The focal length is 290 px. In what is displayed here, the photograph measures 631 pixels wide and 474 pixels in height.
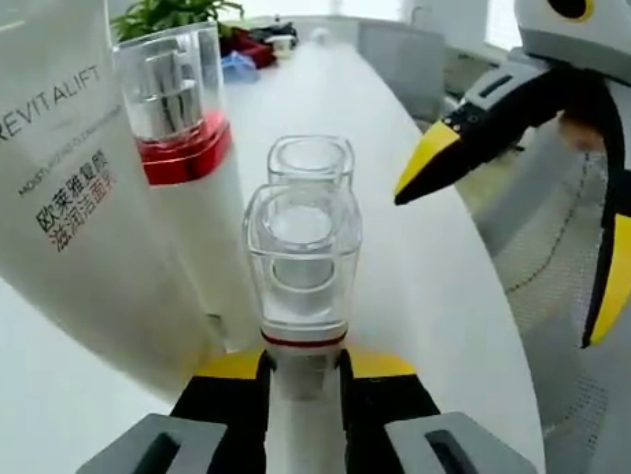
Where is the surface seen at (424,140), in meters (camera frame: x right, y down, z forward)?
(0.058, -0.050, 0.139)

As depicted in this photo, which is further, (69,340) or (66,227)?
(69,340)

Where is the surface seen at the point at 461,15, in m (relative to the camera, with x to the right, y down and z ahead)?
(1.143, -1.633, 1.505)

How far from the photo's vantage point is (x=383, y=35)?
1088mm

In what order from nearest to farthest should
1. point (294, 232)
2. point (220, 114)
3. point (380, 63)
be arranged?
point (294, 232) → point (220, 114) → point (380, 63)

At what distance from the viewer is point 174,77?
7.1 centimetres

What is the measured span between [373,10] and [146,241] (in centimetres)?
229.0

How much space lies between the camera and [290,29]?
117.2cm

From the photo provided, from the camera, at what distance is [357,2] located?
1.56 metres

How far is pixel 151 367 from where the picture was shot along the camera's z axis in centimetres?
7.2

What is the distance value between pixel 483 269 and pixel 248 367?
206 millimetres

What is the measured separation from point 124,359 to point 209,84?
89 millimetres

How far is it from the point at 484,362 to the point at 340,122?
0.38 meters

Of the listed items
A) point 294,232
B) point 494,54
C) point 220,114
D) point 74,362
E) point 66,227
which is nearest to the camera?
point 66,227

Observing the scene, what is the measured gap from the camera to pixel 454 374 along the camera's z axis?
154 millimetres

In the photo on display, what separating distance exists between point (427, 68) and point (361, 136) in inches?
44.92

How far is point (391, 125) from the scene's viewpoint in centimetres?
42.5

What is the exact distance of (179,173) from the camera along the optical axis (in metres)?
0.08

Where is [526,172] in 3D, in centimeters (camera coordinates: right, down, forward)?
(19.2, -5.5, 20.7)

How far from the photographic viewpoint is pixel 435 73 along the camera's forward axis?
1179 mm

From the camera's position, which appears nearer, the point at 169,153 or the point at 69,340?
the point at 169,153

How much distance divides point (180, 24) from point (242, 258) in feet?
2.46

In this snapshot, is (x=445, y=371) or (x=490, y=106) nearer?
(x=490, y=106)
